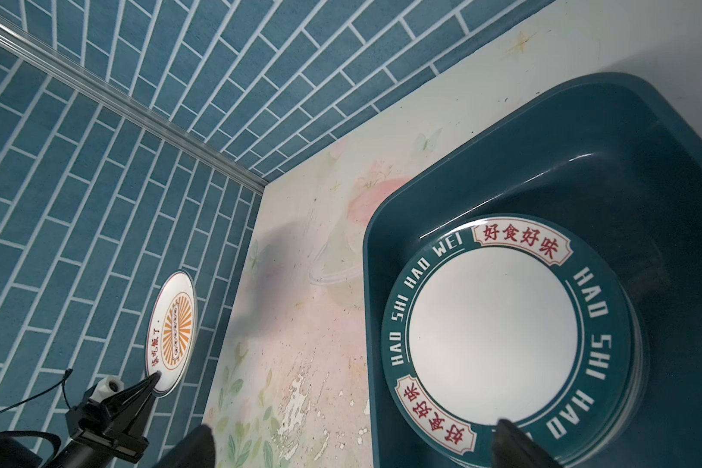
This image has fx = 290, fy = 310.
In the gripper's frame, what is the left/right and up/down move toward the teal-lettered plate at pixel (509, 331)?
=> 12.6 cm right, 5.2 cm down
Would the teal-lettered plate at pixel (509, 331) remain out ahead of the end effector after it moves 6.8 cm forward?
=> yes
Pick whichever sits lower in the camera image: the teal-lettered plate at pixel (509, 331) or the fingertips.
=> the fingertips
